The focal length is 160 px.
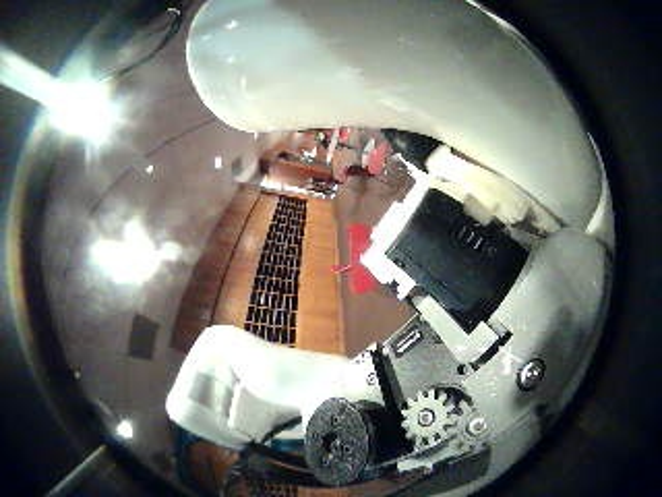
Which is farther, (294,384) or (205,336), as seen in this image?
(205,336)

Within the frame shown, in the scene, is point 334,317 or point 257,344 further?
point 334,317

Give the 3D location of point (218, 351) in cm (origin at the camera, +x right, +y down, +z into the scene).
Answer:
(-15.2, 14.7, 15.9)

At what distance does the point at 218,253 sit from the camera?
3.117 m

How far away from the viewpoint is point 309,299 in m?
3.434

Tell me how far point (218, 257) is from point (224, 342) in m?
3.699

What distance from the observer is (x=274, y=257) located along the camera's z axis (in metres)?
3.714

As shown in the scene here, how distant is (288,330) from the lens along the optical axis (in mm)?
2905

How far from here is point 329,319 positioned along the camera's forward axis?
3.269 metres

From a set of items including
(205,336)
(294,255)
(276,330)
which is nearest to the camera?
(205,336)

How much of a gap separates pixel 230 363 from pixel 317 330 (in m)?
3.358

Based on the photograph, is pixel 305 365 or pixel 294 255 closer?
pixel 305 365

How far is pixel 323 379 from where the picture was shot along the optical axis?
0.512 ft

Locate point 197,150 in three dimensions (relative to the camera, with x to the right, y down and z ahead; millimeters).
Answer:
(-2199, -1566, 1855)

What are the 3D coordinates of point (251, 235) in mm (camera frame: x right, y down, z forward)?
(-1986, -225, 3761)

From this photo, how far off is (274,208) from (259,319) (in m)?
3.059

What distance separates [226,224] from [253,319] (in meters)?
2.428

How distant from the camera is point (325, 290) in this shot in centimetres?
365.9

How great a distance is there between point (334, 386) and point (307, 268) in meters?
3.764

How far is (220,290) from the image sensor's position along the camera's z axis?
2.749 m

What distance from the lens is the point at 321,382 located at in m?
0.152

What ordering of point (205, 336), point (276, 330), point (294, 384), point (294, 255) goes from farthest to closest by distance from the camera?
point (294, 255) > point (276, 330) > point (205, 336) > point (294, 384)

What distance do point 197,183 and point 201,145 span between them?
0.675 m
